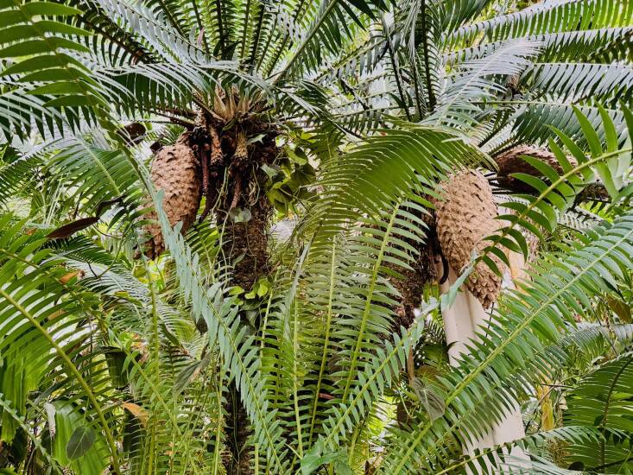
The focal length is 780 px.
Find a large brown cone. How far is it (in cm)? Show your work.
Location: (470, 231)
Endpoints: (459, 174), (485, 307)
Apparent span = sqrt((485 - 459)**2 + (307 - 174)**2) = 136 px
Physical span ~ 40.0 cm
Depth = focal length * physical span / apparent span = 780 * 40.0 / 136 = 229.4 cm
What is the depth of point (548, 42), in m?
2.90
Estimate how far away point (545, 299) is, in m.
2.00
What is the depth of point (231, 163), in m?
2.55
